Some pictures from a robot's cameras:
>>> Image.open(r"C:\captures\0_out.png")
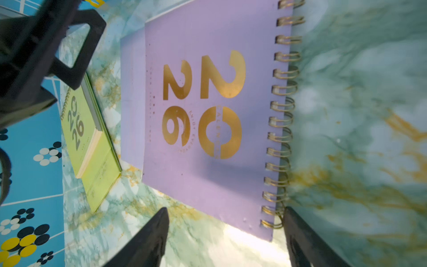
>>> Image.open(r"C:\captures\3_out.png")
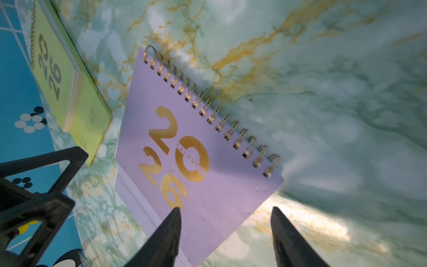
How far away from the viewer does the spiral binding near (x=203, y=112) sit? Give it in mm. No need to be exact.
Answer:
111 millimetres
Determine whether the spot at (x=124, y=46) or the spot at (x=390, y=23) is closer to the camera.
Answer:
the spot at (x=390, y=23)
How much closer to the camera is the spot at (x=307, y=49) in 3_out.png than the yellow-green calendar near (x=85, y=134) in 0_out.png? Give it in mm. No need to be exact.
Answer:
177 millimetres
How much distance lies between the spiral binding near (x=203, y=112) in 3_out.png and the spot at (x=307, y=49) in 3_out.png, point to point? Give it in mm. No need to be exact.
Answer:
72 millimetres
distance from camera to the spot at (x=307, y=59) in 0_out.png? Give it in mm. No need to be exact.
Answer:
88 millimetres
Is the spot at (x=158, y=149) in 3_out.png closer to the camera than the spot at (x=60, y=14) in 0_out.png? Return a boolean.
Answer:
false
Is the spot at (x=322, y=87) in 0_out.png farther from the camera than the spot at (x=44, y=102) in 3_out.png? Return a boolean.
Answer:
false
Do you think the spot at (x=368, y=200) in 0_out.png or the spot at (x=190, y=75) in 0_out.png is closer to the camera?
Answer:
the spot at (x=368, y=200) in 0_out.png
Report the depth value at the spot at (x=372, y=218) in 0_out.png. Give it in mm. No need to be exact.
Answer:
75 millimetres
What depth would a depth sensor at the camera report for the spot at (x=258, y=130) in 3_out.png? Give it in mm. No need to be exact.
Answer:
103 millimetres
